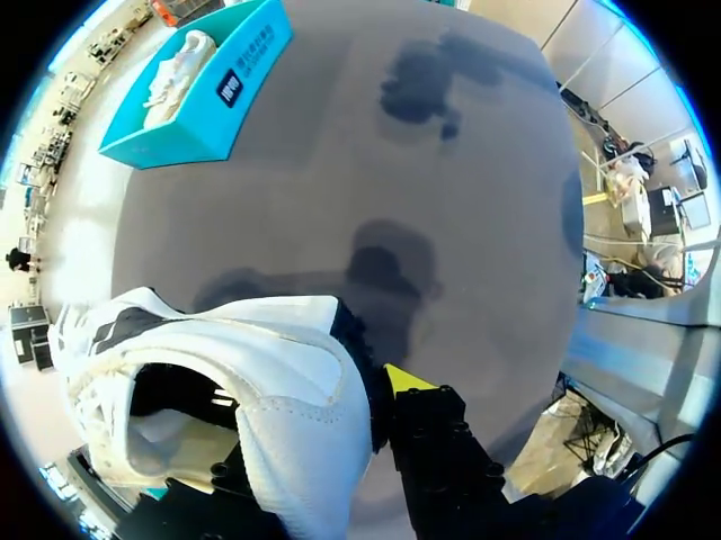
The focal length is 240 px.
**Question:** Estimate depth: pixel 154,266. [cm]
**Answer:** 32.6 cm

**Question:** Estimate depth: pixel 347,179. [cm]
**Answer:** 30.9 cm

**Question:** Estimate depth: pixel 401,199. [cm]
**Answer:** 30.6 cm

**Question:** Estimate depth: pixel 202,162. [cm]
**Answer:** 32.0 cm

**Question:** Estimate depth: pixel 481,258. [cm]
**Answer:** 30.1 cm

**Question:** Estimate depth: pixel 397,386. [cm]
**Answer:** 8.7 cm

